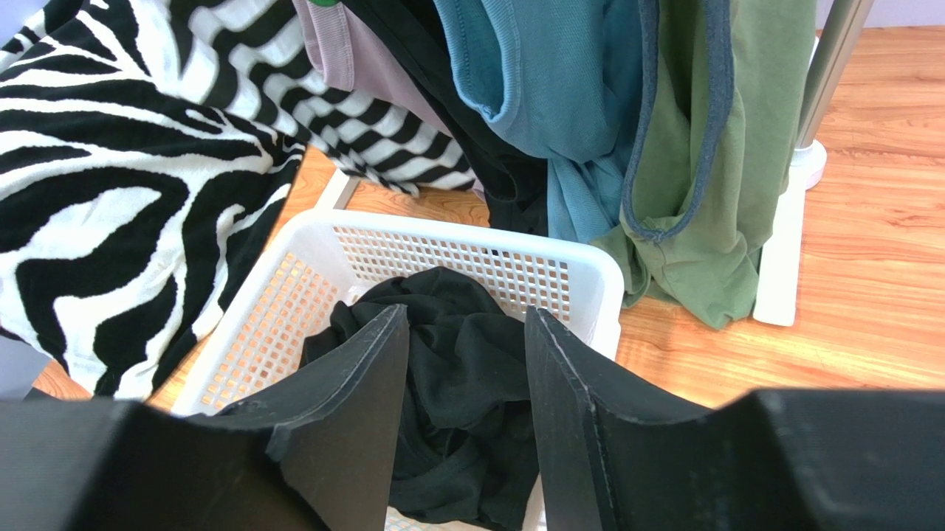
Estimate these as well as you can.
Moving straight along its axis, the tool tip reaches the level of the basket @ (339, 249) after 0.26m.
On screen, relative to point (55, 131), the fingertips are lower.
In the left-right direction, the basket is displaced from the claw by 0.14m to the left.
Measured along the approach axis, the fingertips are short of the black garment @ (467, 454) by 0.04m.
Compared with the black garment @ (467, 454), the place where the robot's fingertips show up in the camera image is higher.
